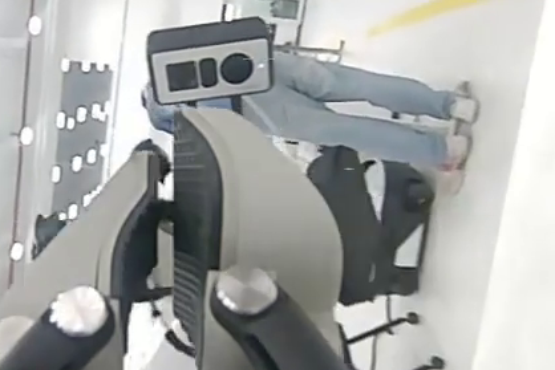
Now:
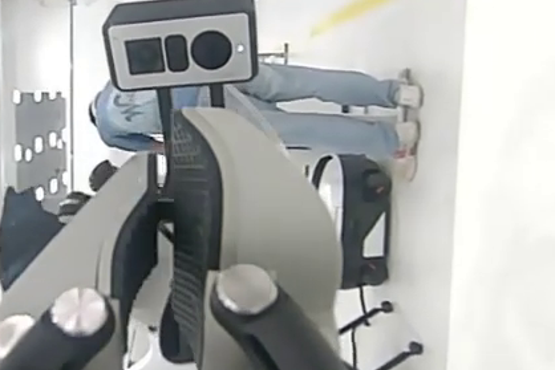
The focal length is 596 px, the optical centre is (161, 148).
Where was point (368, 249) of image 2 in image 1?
[401, 259]
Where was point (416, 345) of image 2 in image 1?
[438, 359]
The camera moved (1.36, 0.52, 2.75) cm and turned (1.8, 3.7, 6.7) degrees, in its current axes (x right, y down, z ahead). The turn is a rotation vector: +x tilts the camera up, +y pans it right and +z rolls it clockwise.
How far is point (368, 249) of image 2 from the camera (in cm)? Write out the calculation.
Same point in image 1: (401, 259)
Lens distortion: small
Corrected for the turn = (401, 259) rotated by (-1.8, -3.7, -6.7) degrees = (371, 249)
Parallax in x = 371 - 368 = 3 px, too small to triangulate
Estimated depth ≈ 287.2 cm
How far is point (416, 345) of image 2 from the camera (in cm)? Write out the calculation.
Same point in image 1: (438, 359)
Lens distortion: small
Corrected for the turn = (438, 359) rotated by (-1.8, -3.7, -6.7) degrees = (418, 343)
Parallax in x = 418 - 416 = 2 px, too small to triangulate
Estimated depth ≈ 241.1 cm
